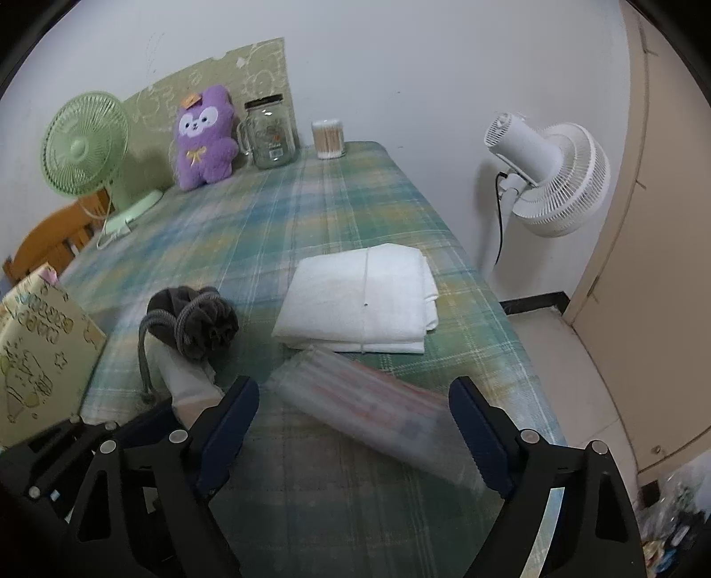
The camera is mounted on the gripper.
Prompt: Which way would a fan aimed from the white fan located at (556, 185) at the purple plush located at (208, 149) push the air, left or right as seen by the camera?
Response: Left

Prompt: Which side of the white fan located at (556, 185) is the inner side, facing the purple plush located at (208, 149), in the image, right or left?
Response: Left

